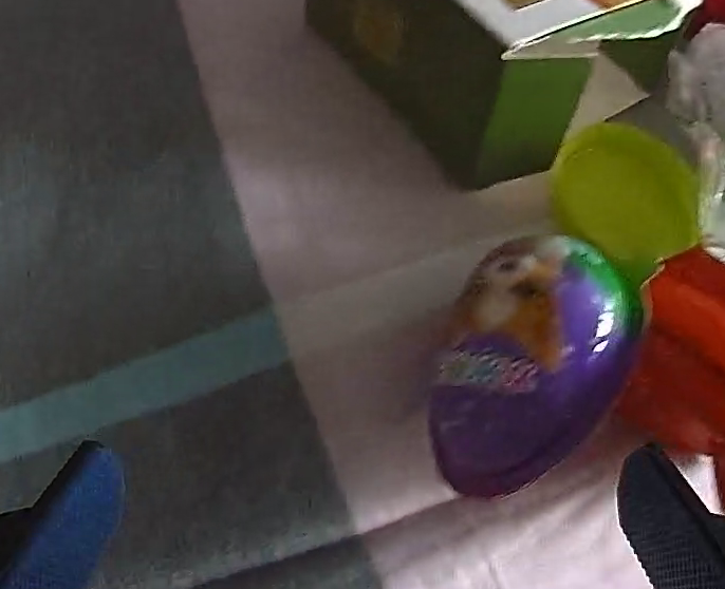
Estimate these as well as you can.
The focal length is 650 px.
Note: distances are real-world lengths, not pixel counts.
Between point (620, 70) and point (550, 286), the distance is 14.2 centimeters.
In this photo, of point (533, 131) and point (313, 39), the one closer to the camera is point (533, 131).
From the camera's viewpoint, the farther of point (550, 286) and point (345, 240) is point (345, 240).
